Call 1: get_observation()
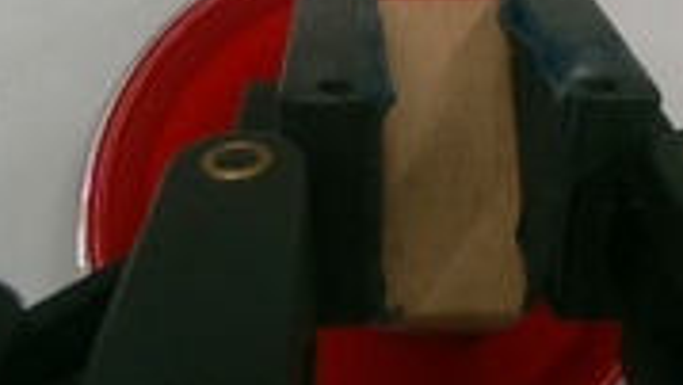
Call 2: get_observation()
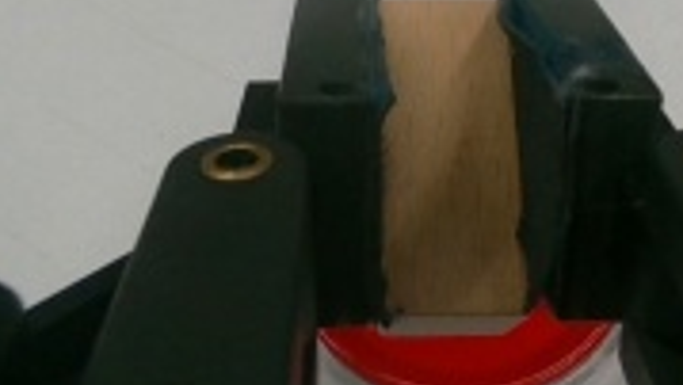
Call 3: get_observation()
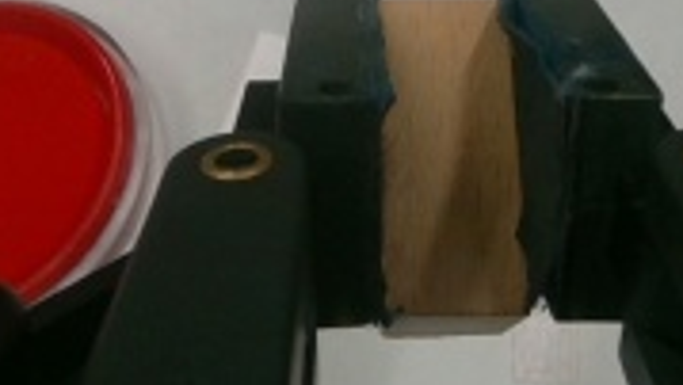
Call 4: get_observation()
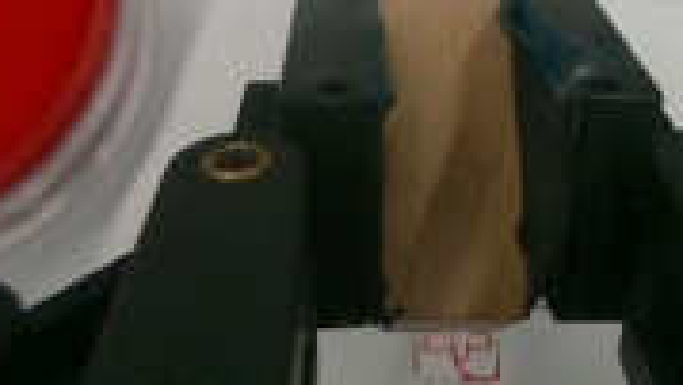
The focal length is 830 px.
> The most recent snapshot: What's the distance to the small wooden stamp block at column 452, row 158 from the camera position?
roughly 95mm
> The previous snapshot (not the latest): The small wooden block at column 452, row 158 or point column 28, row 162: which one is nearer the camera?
the small wooden block at column 452, row 158
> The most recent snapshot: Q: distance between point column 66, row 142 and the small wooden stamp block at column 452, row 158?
roughly 67mm
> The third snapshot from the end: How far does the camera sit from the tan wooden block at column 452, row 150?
roughly 96mm
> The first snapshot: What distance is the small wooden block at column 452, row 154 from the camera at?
roughly 94mm
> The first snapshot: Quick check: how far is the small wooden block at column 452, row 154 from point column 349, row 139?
roughly 19mm
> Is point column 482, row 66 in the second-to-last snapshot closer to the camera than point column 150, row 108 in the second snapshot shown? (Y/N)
Y
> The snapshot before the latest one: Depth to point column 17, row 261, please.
roughly 168mm
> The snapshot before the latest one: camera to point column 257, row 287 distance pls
roughly 63mm
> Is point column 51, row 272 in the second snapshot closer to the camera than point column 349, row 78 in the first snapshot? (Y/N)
N
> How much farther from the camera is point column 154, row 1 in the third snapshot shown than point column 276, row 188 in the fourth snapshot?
129mm
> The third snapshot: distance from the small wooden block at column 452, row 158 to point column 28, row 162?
roughly 111mm
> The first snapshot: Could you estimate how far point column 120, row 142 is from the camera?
roughly 111mm
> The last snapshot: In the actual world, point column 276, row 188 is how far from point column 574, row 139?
roughly 30mm
